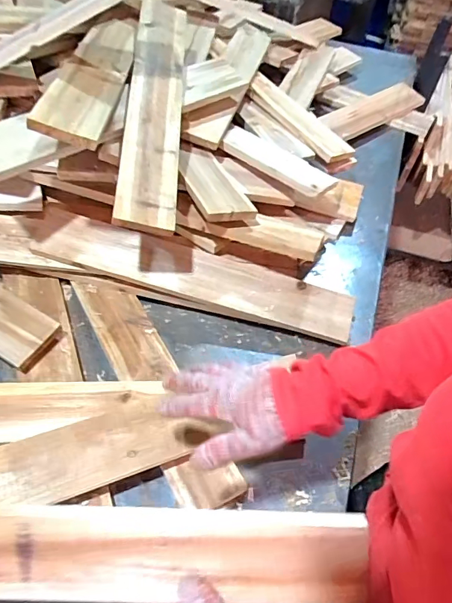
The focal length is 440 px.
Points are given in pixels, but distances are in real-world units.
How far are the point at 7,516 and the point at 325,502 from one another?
1.139 feet

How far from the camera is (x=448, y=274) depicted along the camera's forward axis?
1737 millimetres

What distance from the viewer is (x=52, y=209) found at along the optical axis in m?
0.697

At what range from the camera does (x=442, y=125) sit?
4.395 feet

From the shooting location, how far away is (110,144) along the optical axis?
0.647m

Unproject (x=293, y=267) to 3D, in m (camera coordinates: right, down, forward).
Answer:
(0.109, -0.054, 0.709)

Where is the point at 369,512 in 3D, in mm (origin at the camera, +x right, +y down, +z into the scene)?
(157, 230, 468)

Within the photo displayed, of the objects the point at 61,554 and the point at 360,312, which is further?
the point at 360,312

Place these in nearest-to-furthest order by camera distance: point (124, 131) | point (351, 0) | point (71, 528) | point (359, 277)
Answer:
point (71, 528), point (124, 131), point (359, 277), point (351, 0)

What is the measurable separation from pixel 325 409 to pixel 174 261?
364 mm

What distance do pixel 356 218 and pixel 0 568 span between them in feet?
2.426

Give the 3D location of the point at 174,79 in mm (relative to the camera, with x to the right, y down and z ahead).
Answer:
(-82, -358, 725)

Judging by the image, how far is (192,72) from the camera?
0.762m

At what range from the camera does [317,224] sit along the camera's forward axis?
815mm

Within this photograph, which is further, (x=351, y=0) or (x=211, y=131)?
(x=351, y=0)

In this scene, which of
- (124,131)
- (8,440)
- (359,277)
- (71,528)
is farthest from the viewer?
(359,277)

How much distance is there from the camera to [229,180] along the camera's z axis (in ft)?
2.426

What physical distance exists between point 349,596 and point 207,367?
0.241 m

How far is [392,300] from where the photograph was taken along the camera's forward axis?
171.5 cm

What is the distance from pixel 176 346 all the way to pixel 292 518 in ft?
1.114

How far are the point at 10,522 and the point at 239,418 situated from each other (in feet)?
0.665

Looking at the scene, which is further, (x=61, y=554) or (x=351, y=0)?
(x=351, y=0)

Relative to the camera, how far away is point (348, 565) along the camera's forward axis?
1.143 feet
